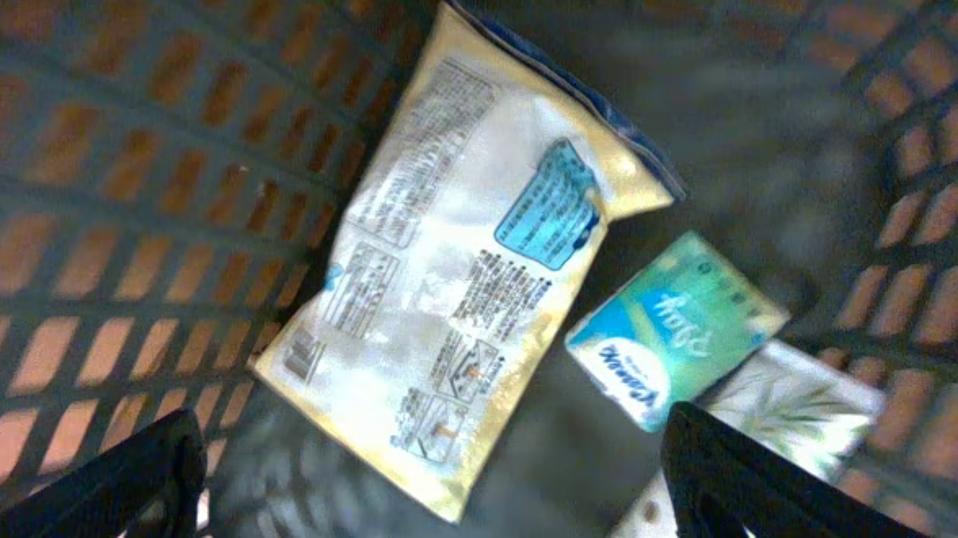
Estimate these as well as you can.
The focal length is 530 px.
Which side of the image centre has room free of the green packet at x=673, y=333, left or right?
Left

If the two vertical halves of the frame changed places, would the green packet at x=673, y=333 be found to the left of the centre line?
Yes

